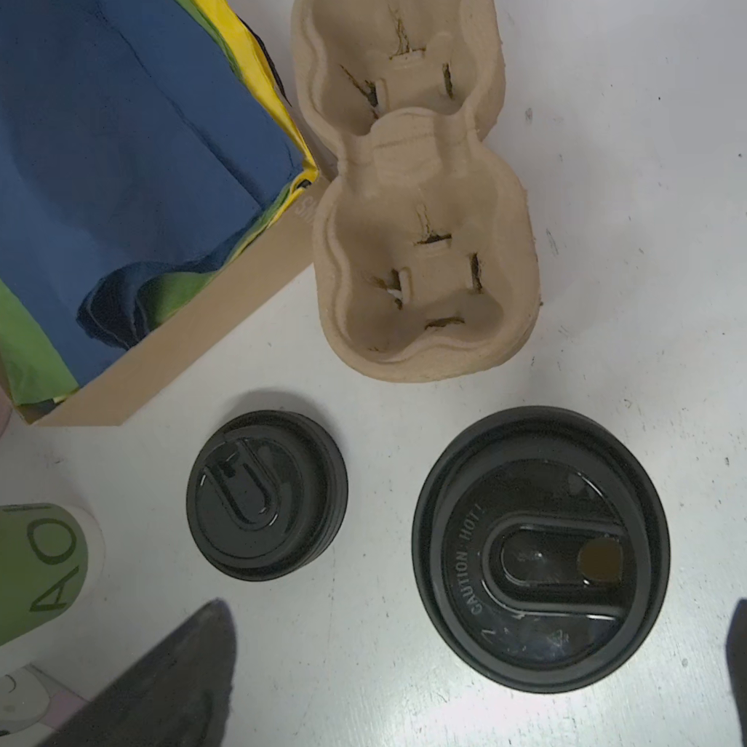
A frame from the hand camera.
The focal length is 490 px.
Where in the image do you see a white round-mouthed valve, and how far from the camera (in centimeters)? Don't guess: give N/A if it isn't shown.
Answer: N/A
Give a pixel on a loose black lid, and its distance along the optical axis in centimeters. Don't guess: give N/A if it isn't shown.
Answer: [268, 495], 26.5 centimetres
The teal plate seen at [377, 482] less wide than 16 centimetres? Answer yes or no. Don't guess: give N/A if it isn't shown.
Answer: N/A
